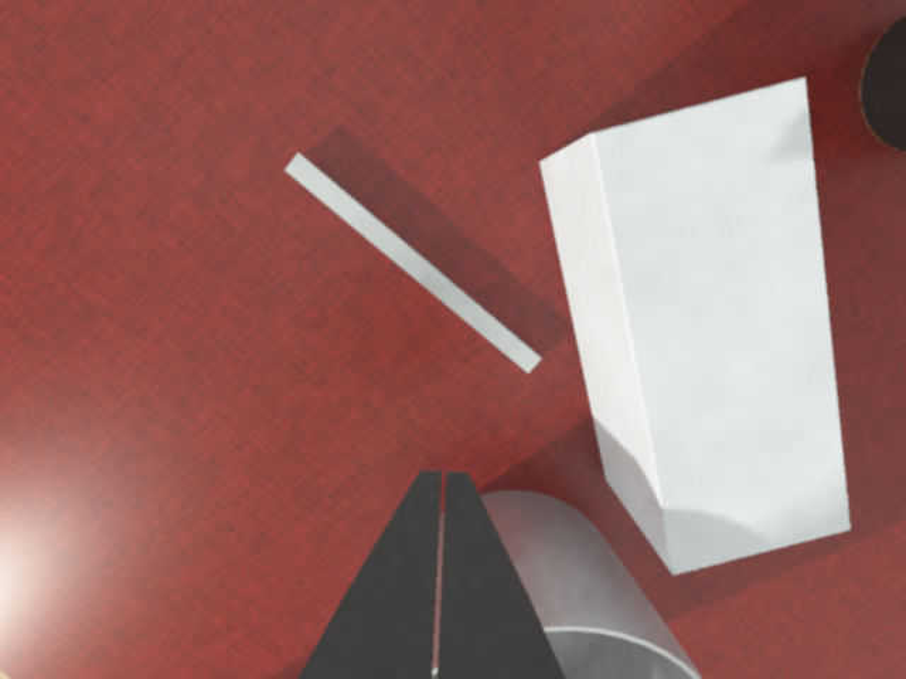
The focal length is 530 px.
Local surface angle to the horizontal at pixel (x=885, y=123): 90 degrees
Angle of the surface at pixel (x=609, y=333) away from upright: 0 degrees
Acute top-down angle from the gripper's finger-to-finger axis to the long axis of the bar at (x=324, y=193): 38 degrees
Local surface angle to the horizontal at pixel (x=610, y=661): 86 degrees
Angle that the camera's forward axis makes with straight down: 12 degrees
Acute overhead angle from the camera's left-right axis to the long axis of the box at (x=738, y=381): 76 degrees
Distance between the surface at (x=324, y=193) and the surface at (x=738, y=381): 194 millimeters
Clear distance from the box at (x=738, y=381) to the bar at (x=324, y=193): 22 millimeters
